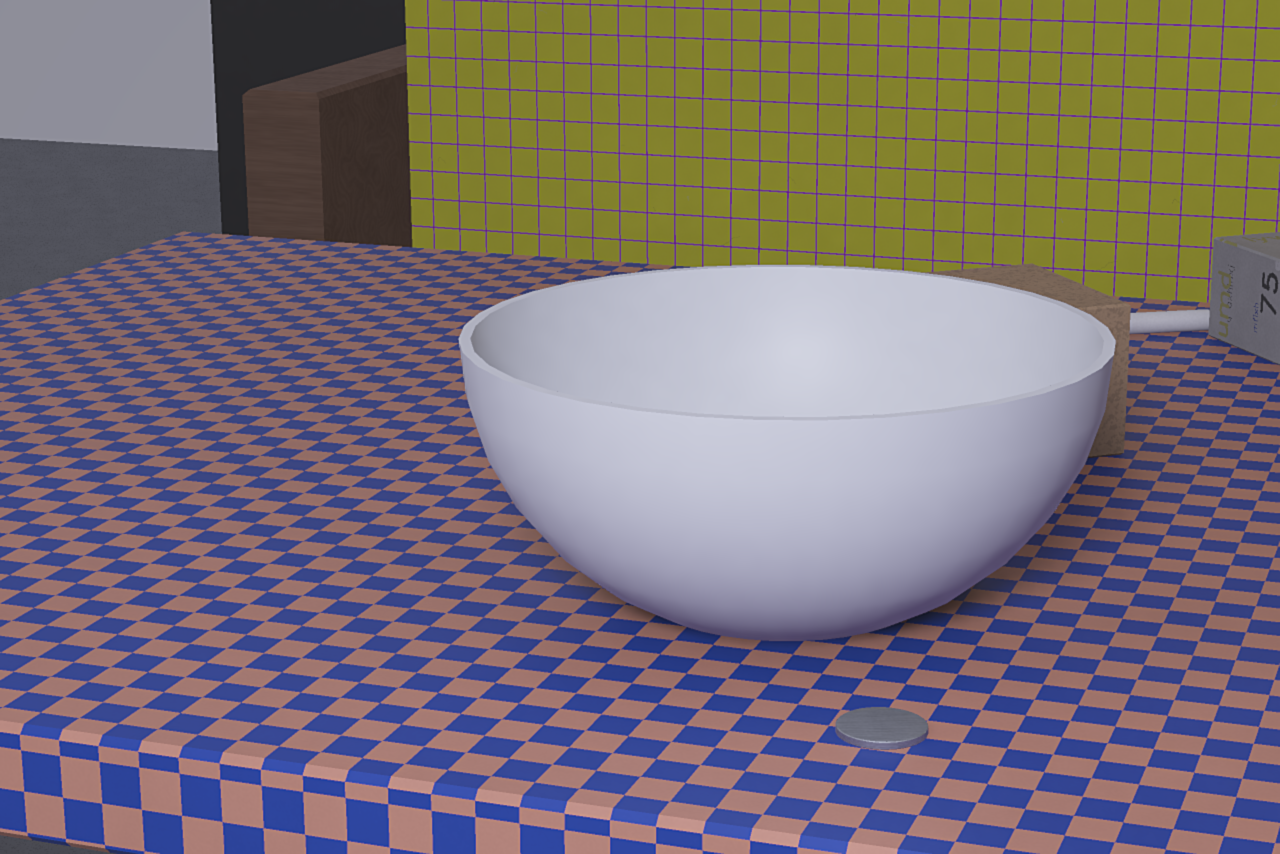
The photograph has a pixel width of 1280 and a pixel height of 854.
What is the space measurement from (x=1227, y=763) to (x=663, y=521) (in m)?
0.14

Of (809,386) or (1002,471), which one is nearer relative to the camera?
(1002,471)

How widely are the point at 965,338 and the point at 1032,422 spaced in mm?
123

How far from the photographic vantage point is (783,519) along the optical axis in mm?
602

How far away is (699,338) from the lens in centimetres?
75.1

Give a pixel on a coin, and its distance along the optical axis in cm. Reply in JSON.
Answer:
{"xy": [881, 728], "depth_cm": 59.5}

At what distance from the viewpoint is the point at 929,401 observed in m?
0.74

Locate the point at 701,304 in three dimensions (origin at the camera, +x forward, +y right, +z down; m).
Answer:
(0.751, 0.018, -0.036)

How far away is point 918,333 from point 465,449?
165mm

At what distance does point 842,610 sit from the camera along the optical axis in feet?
2.06

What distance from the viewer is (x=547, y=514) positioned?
639mm

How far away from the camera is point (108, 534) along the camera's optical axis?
29.29 inches

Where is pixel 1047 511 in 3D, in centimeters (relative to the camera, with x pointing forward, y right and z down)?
(64.5, 10.3, 2.1)

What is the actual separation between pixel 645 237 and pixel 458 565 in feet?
2.28

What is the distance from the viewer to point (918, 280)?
740 mm

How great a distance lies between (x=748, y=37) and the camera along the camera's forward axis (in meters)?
1.35

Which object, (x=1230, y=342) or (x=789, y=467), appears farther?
(x=1230, y=342)

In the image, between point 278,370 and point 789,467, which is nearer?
point 789,467
